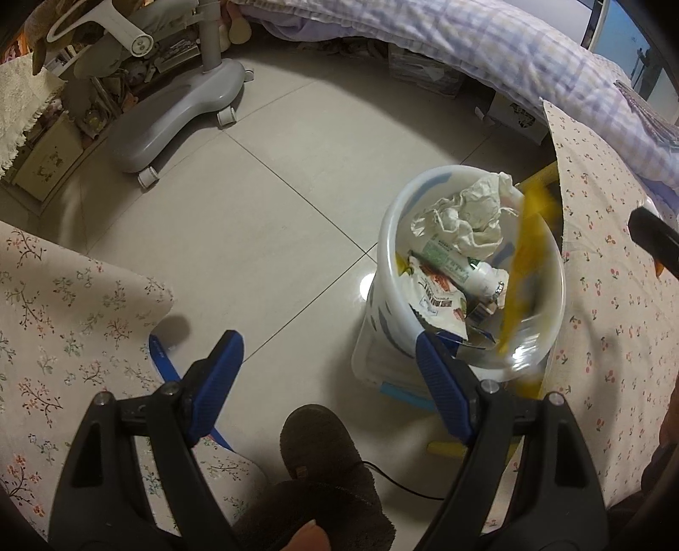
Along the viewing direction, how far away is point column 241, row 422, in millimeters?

~403 mm

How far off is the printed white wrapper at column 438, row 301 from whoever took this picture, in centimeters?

~21.5 cm

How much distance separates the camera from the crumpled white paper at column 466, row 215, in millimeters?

~215 mm

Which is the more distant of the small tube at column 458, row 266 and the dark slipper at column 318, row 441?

the dark slipper

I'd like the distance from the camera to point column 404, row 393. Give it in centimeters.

~30.0 cm

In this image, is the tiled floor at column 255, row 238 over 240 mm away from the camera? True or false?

true

